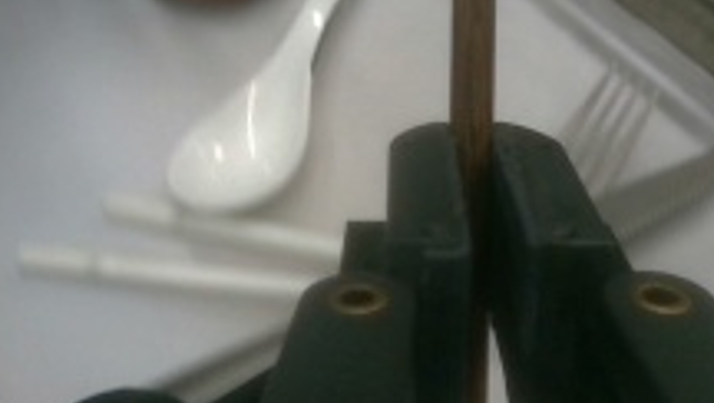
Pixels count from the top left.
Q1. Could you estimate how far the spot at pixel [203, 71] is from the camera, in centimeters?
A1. I'd estimate 28.6cm.

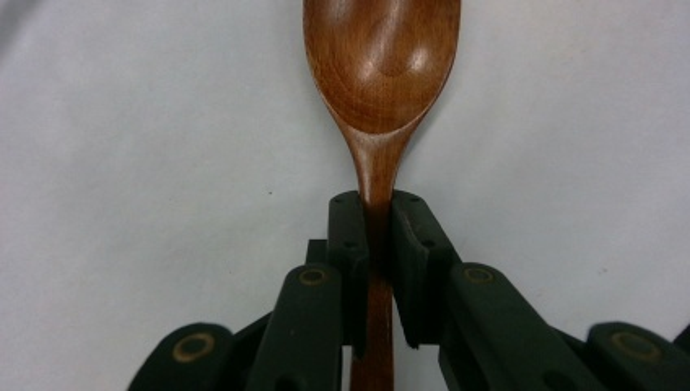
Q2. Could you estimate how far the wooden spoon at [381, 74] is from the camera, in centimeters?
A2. I'd estimate 8.2cm.

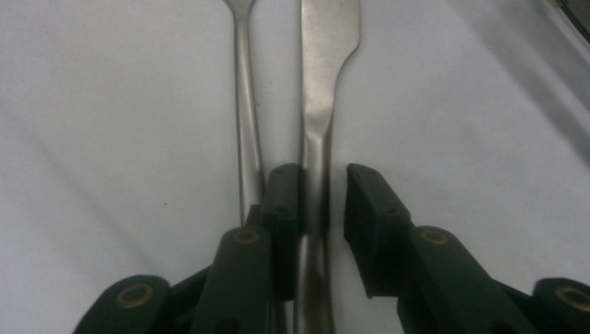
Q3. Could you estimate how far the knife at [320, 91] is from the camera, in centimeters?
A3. I'd estimate 10.9cm.

